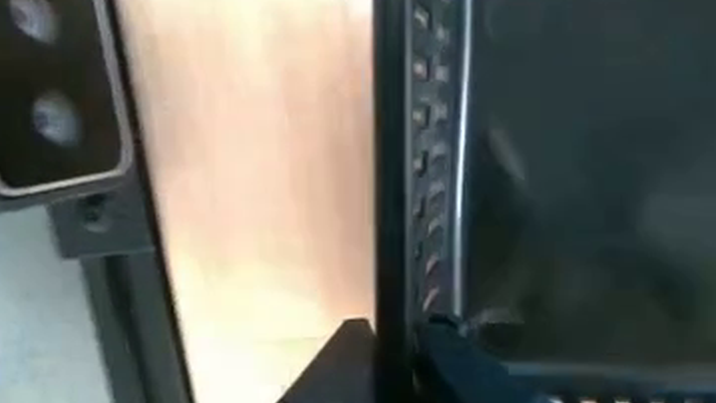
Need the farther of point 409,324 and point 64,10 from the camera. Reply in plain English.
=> Between point 409,324 and point 64,10, the object deeper in the scene is point 64,10.
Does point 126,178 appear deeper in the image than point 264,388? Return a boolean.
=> False
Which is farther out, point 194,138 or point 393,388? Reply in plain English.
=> Measured from the camera, the farther of point 194,138 and point 393,388 is point 194,138.
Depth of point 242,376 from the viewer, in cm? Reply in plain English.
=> Along the camera's viewing axis, point 242,376 is 15.4 cm out.
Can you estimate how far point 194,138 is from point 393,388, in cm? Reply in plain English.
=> The direct distance between point 393,388 and point 194,138 works out to 8.1 cm.
